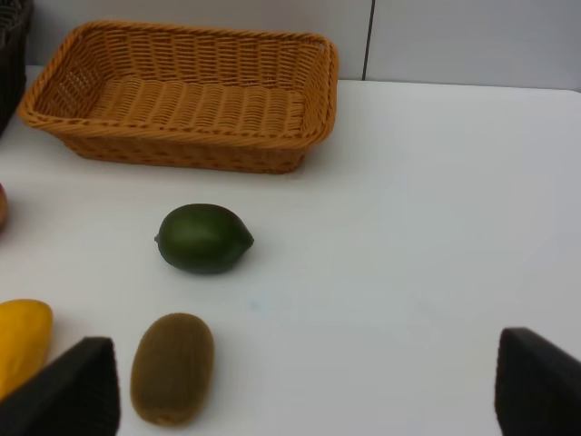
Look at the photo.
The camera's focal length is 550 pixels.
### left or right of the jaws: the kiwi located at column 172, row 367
Confirmed: left.

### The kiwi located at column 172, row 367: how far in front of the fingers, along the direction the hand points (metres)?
Still 0.201 metres.

